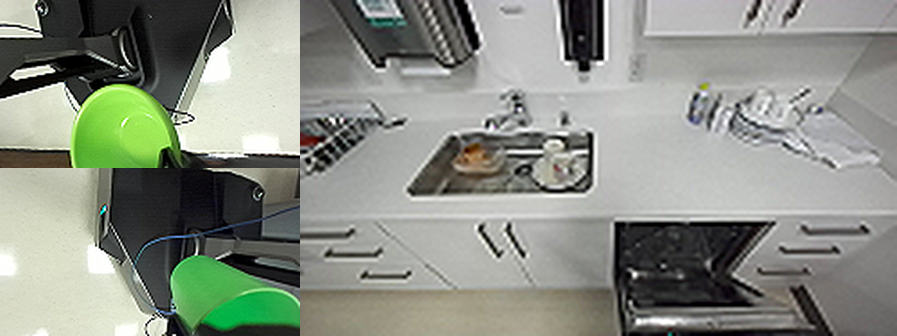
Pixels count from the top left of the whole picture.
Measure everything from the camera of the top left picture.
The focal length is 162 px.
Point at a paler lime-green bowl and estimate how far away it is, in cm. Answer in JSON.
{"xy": [122, 129], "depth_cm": 19.2}
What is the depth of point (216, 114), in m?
0.726
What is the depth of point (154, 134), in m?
0.180
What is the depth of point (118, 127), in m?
0.192
